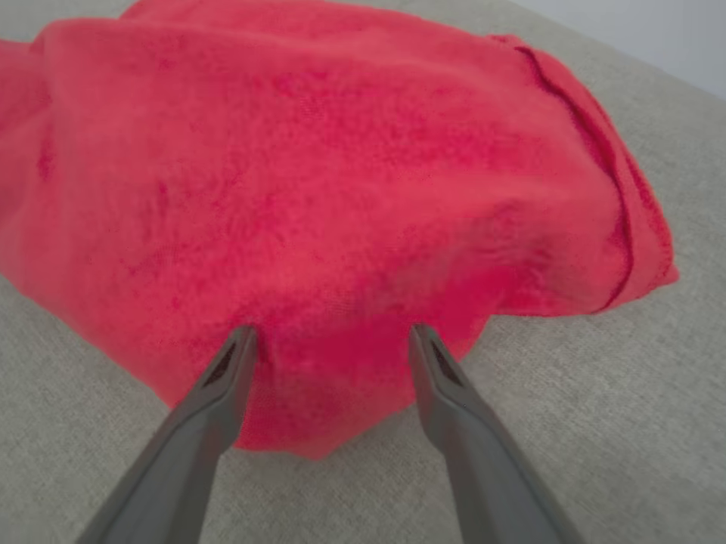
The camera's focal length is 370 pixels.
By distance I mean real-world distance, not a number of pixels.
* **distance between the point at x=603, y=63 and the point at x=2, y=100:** 315 mm
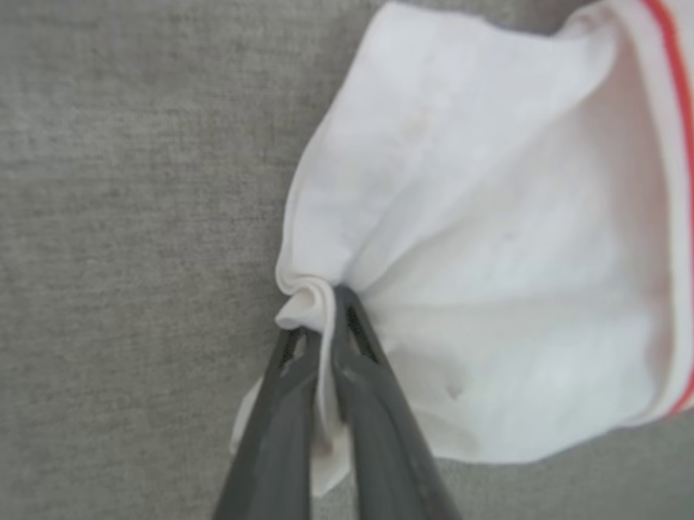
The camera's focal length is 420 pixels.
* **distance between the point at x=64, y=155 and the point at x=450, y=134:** 65 mm
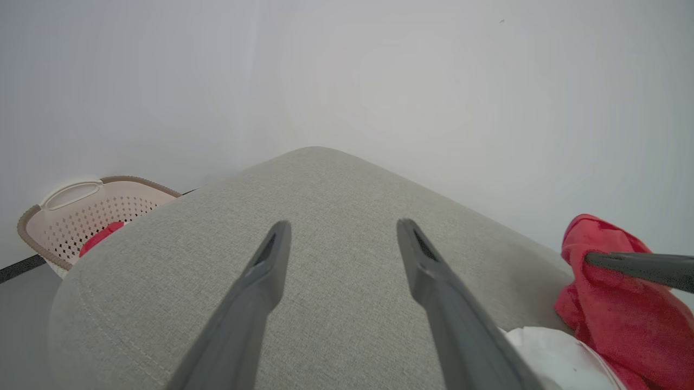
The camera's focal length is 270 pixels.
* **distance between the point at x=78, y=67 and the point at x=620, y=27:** 984 mm
